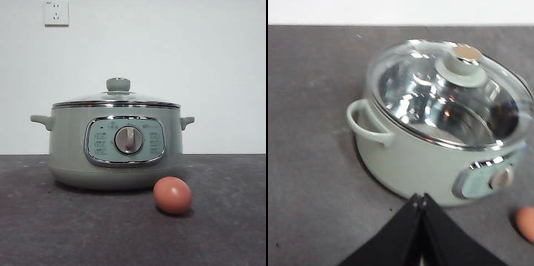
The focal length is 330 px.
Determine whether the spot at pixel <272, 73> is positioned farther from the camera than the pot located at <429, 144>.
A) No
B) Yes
B
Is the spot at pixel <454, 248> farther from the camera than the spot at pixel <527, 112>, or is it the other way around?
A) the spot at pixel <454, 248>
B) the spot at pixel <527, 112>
B
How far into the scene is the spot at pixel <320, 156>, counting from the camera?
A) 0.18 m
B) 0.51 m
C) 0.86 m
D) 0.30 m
B
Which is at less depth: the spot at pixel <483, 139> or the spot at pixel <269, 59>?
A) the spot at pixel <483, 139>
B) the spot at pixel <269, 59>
A
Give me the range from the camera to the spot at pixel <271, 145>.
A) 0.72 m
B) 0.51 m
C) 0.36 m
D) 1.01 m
B
